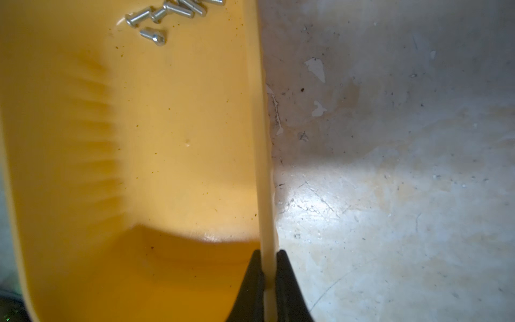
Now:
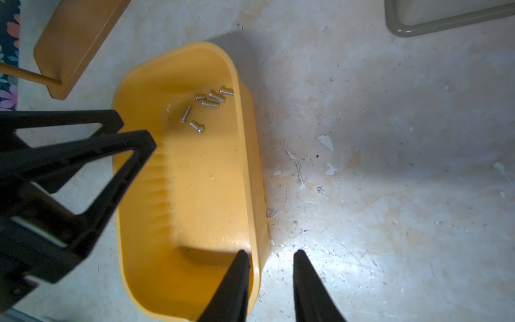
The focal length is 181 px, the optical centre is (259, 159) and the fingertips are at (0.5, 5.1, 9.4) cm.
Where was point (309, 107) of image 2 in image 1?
[296, 12]
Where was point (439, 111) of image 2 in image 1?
[476, 28]
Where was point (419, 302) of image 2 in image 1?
[395, 255]
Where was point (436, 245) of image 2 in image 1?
[427, 200]
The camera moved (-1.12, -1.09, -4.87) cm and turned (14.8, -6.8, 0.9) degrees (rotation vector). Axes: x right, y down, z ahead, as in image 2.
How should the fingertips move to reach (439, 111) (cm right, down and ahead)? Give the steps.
In image 1: (476, 28)
Lens distortion: small
Without the rotation = (476, 28) rotated by (-14.8, 6.8, -0.9) degrees = (494, 72)
Disparity in x = 494 − 439 = 55 px
Pixels from centre = 494 − 259 = 235 px
Depth = (focal length × move right − pixels from centre × move ahead) ÷ disparity = (181 × (-1.12) − 235 × (-4.87)) ÷ 55 = (-202.72 − (-1144.45)) ÷ 55 = 941.73 ÷ 55 = 17.1 cm
Right of the camera ≈ 17.1 cm
Down from the camera ≈ -4.2 cm
Offset = (right, down, depth) − fingertips = (17.1, -4.2, 17.1) − (0.5, 5.1, 9.4) = (16.6, -9.3, 7.7) cm
Between the fingers? no
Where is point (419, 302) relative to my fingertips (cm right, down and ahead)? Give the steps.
In image 1: (395, 255)
Lens distortion: small
Without the rotation = (395, 255) rotated by (-14.8, 6.8, -0.9) degrees = (471, 341)
Disparity in x = 471 − 419 = 52 px
Pixels from centre = 471 − 259 = 212 px
Depth = (focal length × move right − pixels from centre × move ahead) ÷ disparity = (181 × (-1.12) − 212 × (-4.87)) ÷ 52 = (-202.72 − (-1032.44)) ÷ 52 = 829.72 ÷ 52 = 16.0 cm
Right of the camera ≈ 14.2 cm
Down from the camera ≈ 11.9 cm
Offset = (right, down, depth) − fingertips = (14.2, 11.9, 16.0) − (0.5, 5.1, 9.4) = (13.7, 6.8, 6.6) cm
Between the fingers? no
